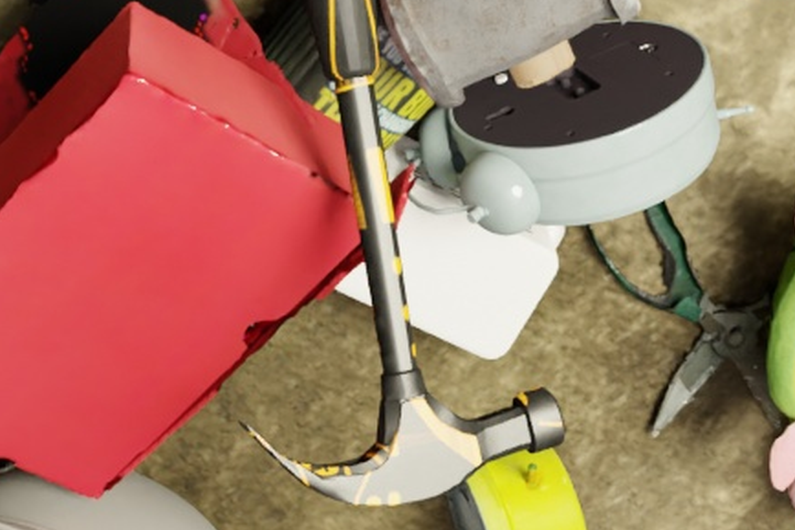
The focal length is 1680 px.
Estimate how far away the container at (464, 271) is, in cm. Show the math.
Edges: (352, 270), (513, 345)
True span ≈ 8.8 cm
Apparent span = √((513 − 352)² + (345 − 270)²) = 178 px
Distance = focal length × true span ÷ apparent span = 1680 × 8.8 ÷ 178 = 83.1 cm
